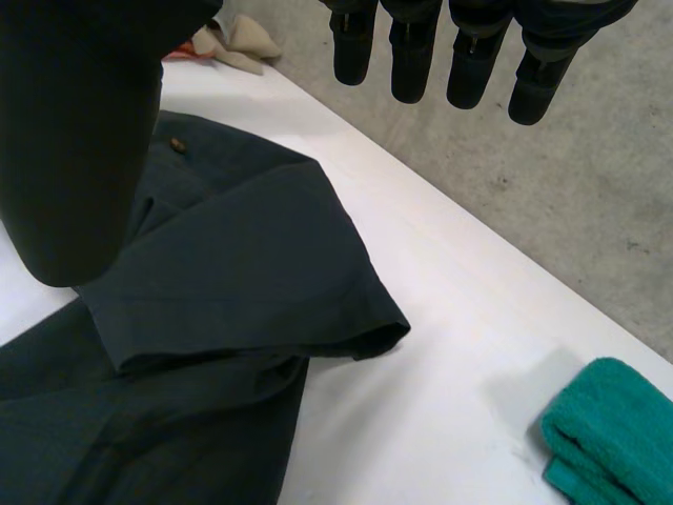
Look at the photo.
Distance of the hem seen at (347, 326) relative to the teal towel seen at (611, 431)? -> The estimated distance from the hem seen at (347, 326) to the teal towel seen at (611, 431) is 234 mm.
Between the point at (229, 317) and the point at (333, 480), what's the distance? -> The point at (229, 317) and the point at (333, 480) sit about 132 mm from each other.
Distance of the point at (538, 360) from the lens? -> The point at (538, 360) appears at a camera distance of 469 mm.
